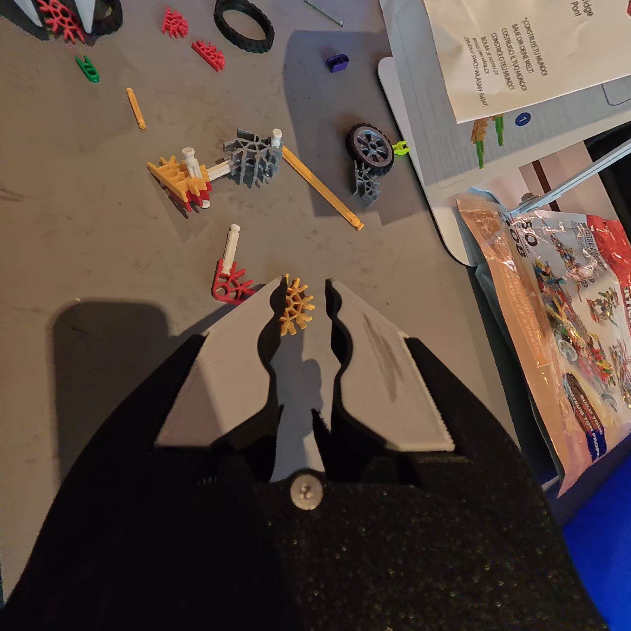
<question>In this photo, does the loose tyre at column 244, row 23 lie less than 500 millimeters from the point the shot was taken from? True or false?</question>
<answer>true</answer>
<question>Using depth, how far is the wheel at column 372, row 149 from the loose tyre at column 244, row 23 in mm? Tell me briefly.</question>
<answer>roughly 139 millimeters</answer>
<question>hey which is further back, the green clip at column 88, row 70 or the surface at column 608, row 8
Answer in a sentence.</question>
<answer>The green clip at column 88, row 70 is farther.</answer>
<question>How far does the wheel at column 372, row 149 lie from the point of view of this shot in mm? Tell me briefly.</question>
<answer>235 millimeters or so.</answer>
<question>Range to the short yellow rod at column 135, row 107 in mm? Tell me briefly.</question>
<answer>162 millimeters.</answer>
<question>Distance from camera to the surface at column 261, row 373: does it exceed 200 millimeters? True or false?</question>
<answer>false</answer>
